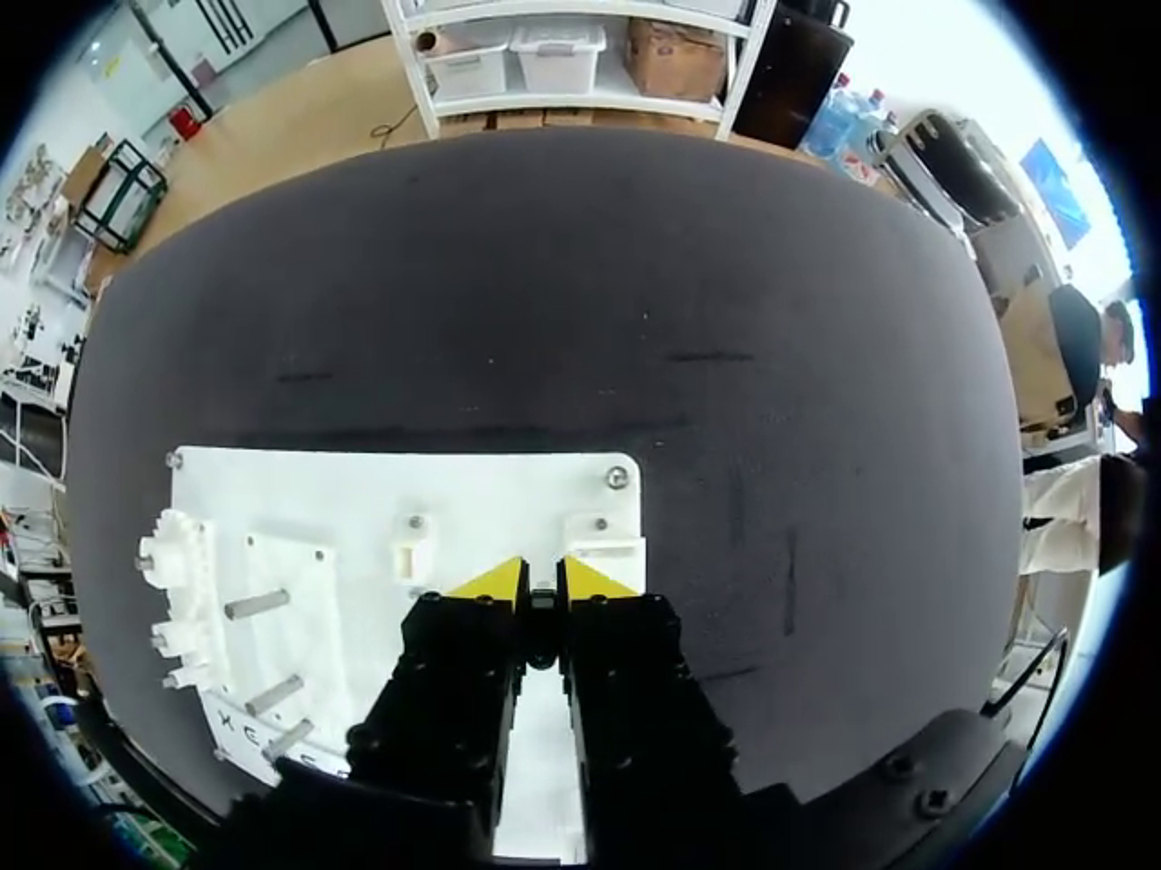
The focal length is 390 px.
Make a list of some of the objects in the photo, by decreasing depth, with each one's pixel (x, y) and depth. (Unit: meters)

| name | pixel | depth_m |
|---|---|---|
| brown cardboard box | [450, 127] | 1.019 |
| brown cardboard box | [517, 120] | 1.016 |
| brown cardboard box | [552, 116] | 1.006 |
| white plastic board | [309, 575] | 0.144 |

